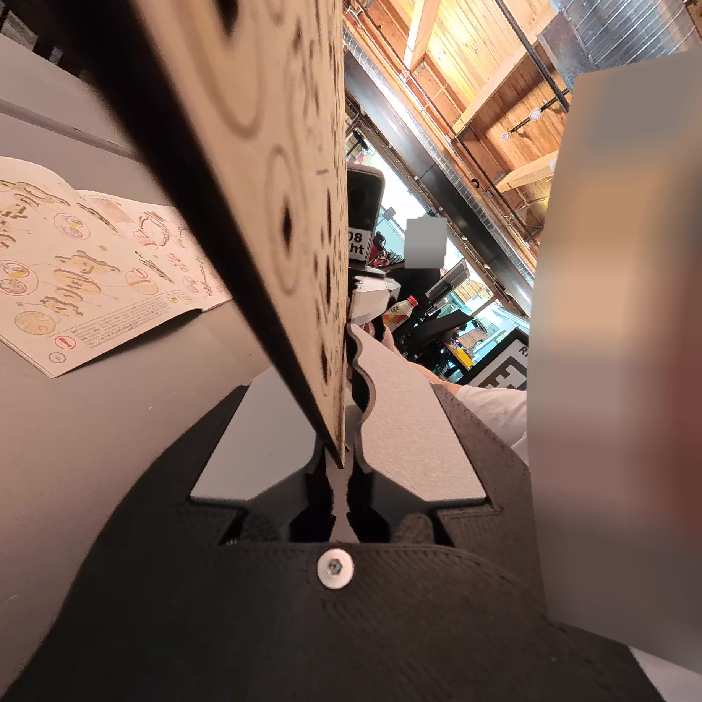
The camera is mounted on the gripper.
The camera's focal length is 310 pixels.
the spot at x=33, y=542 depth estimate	10.6cm
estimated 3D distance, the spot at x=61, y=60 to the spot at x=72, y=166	243.9cm
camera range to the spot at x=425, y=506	6.3cm
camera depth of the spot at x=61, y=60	170.6cm
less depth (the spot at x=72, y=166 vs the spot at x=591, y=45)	The spot at x=72, y=166
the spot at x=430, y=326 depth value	255.9cm
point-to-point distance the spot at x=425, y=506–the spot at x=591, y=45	301.9cm
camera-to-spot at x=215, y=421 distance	8.3cm
